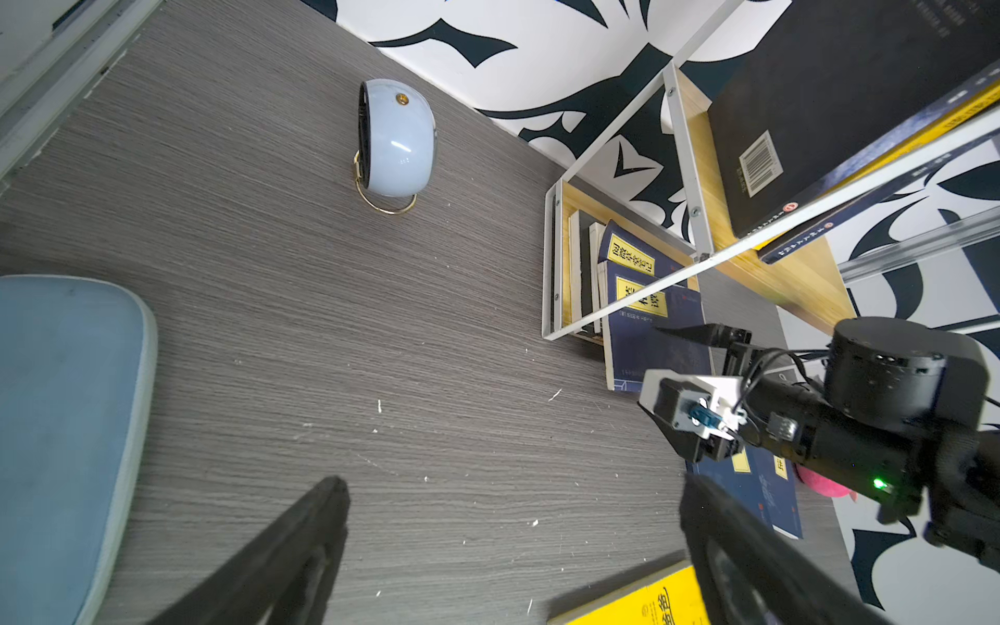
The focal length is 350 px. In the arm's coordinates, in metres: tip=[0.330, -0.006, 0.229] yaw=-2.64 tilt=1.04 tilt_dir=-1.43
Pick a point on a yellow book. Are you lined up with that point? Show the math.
Yellow book: at (661, 600)
Spot straight below the gripper: (356, 496)
Error right in the picture ≈ 0.309 m
Error up in the picture ≈ -0.090 m
Picture right, in the arm's axes = (cos(yaw), sin(yaw)) = (cos(-2.64), sin(-2.64)) = (-0.877, -0.481)
Picture up, in the arm's axes = (-sin(yaw), cos(yaw)) = (0.481, -0.877)
Move = error right · picture right + error up · picture up = 0.309 · (-0.877, -0.481) + (-0.090) · (0.481, -0.877) = (-0.314, -0.070) m
New position = tip + move = (0.330, -0.006) + (-0.314, -0.070) = (0.016, -0.076) m
Length of the move = √((-0.314)² + (-0.070)²) = 0.322 m
Lined up (within 0.02 m)? 0.322 ≥ 0.02, so no
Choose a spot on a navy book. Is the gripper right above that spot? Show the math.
Navy book: at (640, 348)
Spot straight below the gripper: (356, 496)
Error right in the picture ≈ 0.249 m
Error up in the picture ≈ 0.130 m
Picture right, in the arm's axes = (cos(yaw), sin(yaw)) = (cos(-2.64), sin(-2.64)) = (-0.877, -0.481)
Picture up, in the arm's axes = (-sin(yaw), cos(yaw)) = (0.481, -0.877)
Move = error right · picture right + error up · picture up = 0.249 · (-0.877, -0.481) + 0.130 · (0.481, -0.877) = (-0.156, -0.234) m
New position = tip + move = (0.330, -0.006) + (-0.156, -0.234) = (0.174, -0.240) m
Length of the move = √((-0.156)² + (-0.234)²) = 0.281 m
Lined up (within 0.02 m)? 0.281 ≥ 0.02, so no
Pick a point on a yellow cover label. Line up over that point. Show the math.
Yellow cover label: at (623, 252)
Spot straight below the gripper: (356, 496)
Error right in the picture ≈ 0.235 m
Error up in the picture ≈ 0.235 m
Picture right, in the arm's axes = (cos(yaw), sin(yaw)) = (cos(-2.64), sin(-2.64)) = (-0.877, -0.481)
Picture up, in the arm's axes = (-sin(yaw), cos(yaw)) = (0.481, -0.877)
Move = error right · picture right + error up · picture up = 0.235 · (-0.877, -0.481) + 0.235 · (0.481, -0.877) = (-0.093, -0.319) m
New position = tip + move = (0.330, -0.006) + (-0.093, -0.319) = (0.237, -0.325) m
Length of the move = √((-0.093)² + (-0.319)²) = 0.332 m
Lined up before the move (within 0.02 m)? 0.332 ≥ 0.02, so no
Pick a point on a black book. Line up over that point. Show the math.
Black book: at (855, 72)
Spot straight below the gripper: (356, 496)
Error right in the picture ≈ 0.190 m
Error up in the picture ≈ 0.213 m
Picture right, in the arm's axes = (cos(yaw), sin(yaw)) = (cos(-2.64), sin(-2.64)) = (-0.877, -0.481)
Picture up, in the arm's axes = (-sin(yaw), cos(yaw)) = (0.481, -0.877)
Move = error right · picture right + error up · picture up = 0.190 · (-0.877, -0.481) + 0.213 · (0.481, -0.877) = (-0.064, -0.278) m
New position = tip + move = (0.330, -0.006) + (-0.064, -0.278) = (0.266, -0.284) m
Length of the move = √((-0.064)² + (-0.278)²) = 0.285 m
Lined up before the move (within 0.02 m)? 0.285 ≥ 0.02, so no
